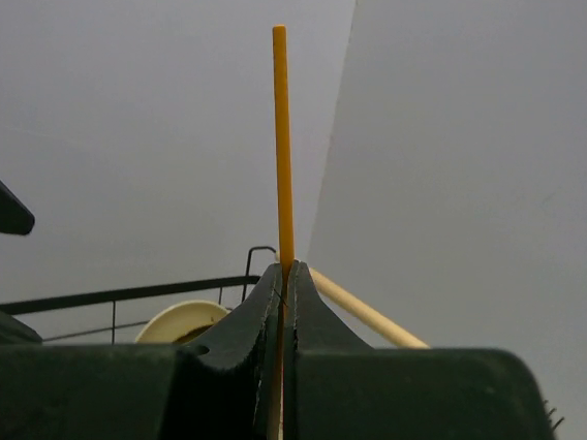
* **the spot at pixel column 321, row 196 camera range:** 27.2 inches.
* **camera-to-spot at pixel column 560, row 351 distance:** 15.9 inches.
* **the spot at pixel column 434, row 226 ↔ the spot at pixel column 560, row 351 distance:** 7.6 inches.
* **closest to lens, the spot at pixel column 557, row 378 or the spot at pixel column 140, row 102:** The spot at pixel column 557, row 378.
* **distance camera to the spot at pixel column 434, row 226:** 20.4 inches.
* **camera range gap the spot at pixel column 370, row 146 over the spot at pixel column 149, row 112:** 4.2 inches.
